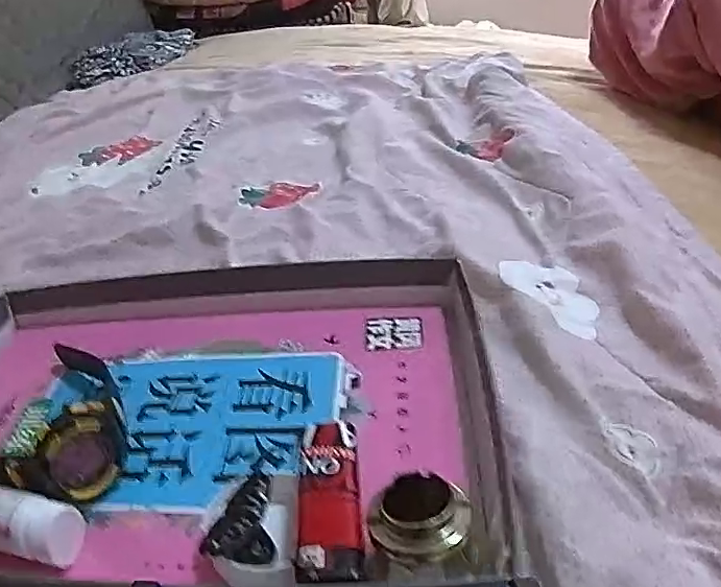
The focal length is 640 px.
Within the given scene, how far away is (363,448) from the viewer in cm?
28.1

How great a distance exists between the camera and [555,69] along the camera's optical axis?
3.888 ft

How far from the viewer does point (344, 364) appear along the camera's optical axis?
0.340 metres

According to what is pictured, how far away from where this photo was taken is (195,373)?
13.39 inches

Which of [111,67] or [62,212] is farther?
[111,67]

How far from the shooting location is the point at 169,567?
0.227 metres

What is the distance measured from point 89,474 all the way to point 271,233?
11.35 inches

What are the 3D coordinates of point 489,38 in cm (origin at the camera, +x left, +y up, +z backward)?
(-32.6, 66.4, -153.1)

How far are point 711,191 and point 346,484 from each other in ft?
1.961

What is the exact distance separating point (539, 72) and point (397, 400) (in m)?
1.015

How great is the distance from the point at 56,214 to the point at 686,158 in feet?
2.373

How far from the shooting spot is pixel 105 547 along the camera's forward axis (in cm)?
23.5

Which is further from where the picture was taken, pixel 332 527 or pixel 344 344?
pixel 344 344

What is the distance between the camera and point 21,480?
0.242 m

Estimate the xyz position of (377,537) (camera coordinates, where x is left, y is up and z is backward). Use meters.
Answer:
(-0.006, -0.079, -0.199)

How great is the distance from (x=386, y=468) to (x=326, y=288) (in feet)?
0.477

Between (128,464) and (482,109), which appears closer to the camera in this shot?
(128,464)

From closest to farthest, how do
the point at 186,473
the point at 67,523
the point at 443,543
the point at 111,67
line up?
the point at 443,543 → the point at 67,523 → the point at 186,473 → the point at 111,67

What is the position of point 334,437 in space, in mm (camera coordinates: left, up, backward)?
(10, -56, -248)

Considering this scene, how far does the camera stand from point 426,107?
2.592 ft

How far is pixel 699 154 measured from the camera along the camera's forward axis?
74.5 cm

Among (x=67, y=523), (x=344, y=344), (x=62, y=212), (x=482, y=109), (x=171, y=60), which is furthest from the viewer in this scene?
(x=171, y=60)

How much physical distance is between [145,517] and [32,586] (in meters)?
0.067
